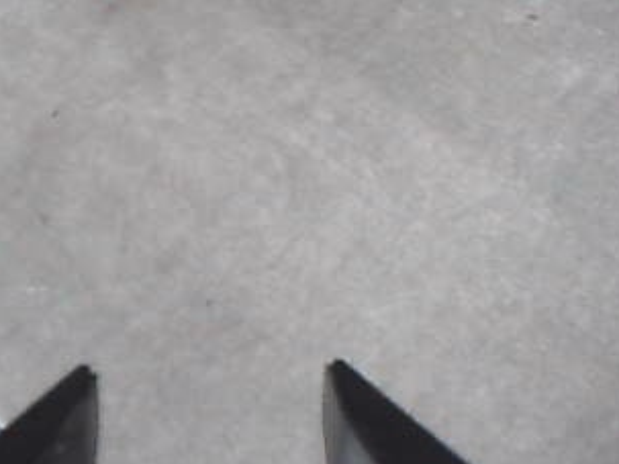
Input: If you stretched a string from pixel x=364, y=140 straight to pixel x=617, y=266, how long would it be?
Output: 9.0 centimetres
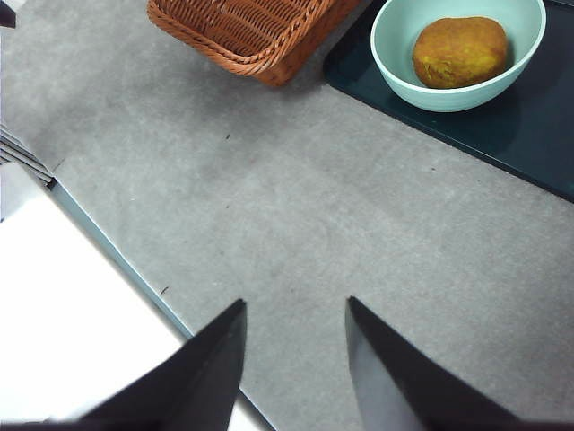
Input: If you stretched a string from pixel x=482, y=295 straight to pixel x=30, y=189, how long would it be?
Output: 47.4 centimetres
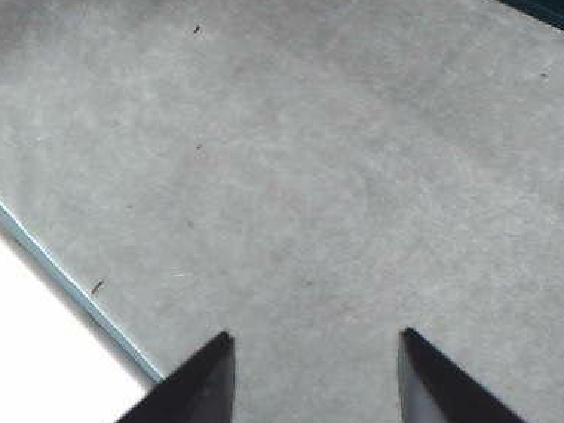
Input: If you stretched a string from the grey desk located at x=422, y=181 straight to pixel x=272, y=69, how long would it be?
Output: 11.0 centimetres
